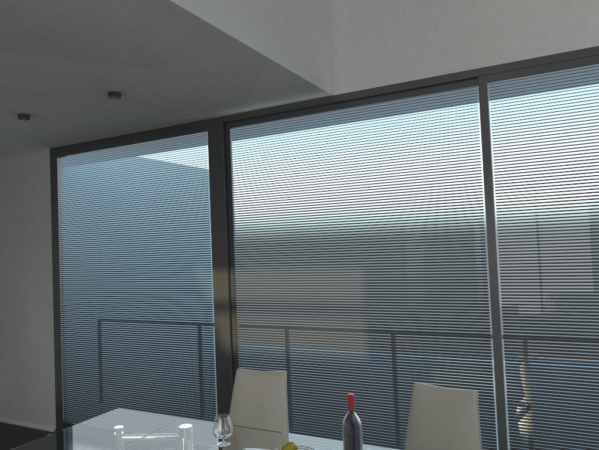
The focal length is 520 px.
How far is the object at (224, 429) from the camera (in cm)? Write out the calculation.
Edges: (223, 413), (223, 449)
Actual span ≈ 17.2 cm
Span in pixels = 449 - 413 = 36 px
Depth = focal length · actual span / span in pixels = 520 · 17.2 / 36 = 248.4 cm
